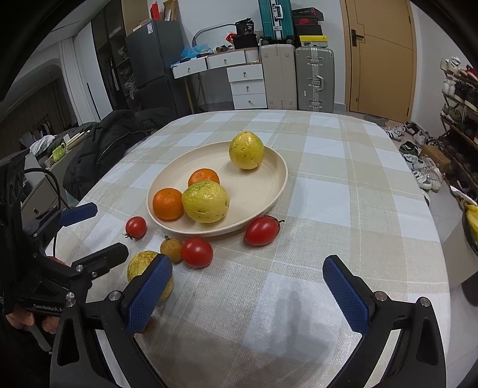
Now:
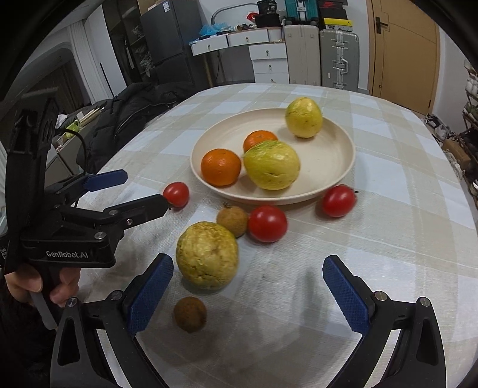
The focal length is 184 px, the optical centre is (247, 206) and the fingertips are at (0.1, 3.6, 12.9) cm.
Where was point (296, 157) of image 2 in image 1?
[223, 195]
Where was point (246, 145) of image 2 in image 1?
[190, 183]
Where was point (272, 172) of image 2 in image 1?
[200, 210]
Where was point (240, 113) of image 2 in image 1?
[198, 148]
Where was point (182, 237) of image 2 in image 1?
[130, 262]
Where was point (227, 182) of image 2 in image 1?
[173, 217]
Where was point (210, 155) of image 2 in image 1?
[159, 195]
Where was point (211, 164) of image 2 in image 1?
[158, 203]
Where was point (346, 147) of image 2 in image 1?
[282, 177]
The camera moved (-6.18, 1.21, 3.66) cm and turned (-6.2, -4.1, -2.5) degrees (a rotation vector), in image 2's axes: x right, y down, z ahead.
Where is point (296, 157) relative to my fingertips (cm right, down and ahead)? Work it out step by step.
Match in image 1: (223, 195)
Lens distortion: small
Without the rotation = (223, 195) rotated by (6.2, 4.1, 2.5) degrees = (237, 174)
Shift in x = 237 - 296 = -59 px
Pixels from centre = 237 - 247 = -10 px
Depth = (focal length · move right - pixels from centre · move ahead) / shift = (184 · (-6.18) - (-10) · 3.66) / (-59) = (-1137.12 - (-36.6)) / (-59) = -1100.52 / (-59) = 18.7 cm
Right of the camera ≈ 5.2 cm
Down from the camera ≈ -5.2 cm
Offset = (right, down, depth) - fingertips = (5.2, -5.2, 18.7) - (0.1, 3.6, 12.9) = (5.1, -8.8, 5.8) cm
Would the fingertips close on that exact spot? no
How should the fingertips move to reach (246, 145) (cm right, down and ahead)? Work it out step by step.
Match in image 1: (190, 183)
Lens distortion: too large to triangulate
Estimated depth ≈ 22.0 cm
Right of the camera ≈ -0.1 cm
Down from the camera ≈ -7.6 cm
Offset = (right, down, depth) - fingertips = (-0.1, -7.6, 22.0) - (0.1, 3.6, 12.9) = (-0.2, -11.2, 9.1) cm
Would the fingertips close on that exact spot? no
